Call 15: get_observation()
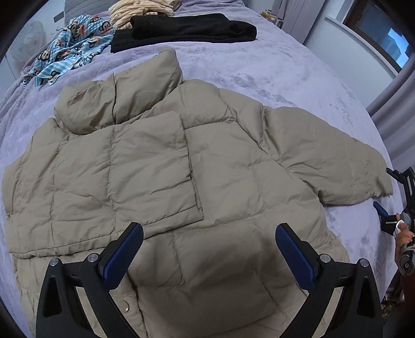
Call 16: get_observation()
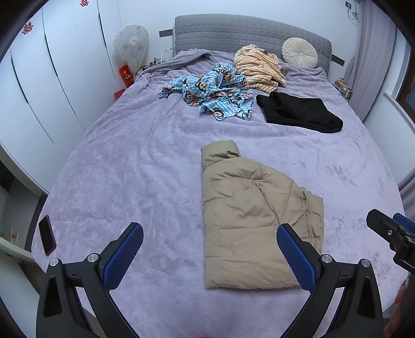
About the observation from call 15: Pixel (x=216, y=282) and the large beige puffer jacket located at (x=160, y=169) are 0.128 m apart.
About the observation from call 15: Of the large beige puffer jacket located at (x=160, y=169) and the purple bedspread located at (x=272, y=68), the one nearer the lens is the large beige puffer jacket.
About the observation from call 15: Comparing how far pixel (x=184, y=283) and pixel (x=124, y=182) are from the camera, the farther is pixel (x=124, y=182).
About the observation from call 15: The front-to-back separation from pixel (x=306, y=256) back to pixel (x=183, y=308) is 0.049 m.
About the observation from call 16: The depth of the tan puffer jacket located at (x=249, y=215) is 0.314 m.
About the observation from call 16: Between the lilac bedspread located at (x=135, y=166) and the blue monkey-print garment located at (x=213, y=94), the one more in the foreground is the lilac bedspread.
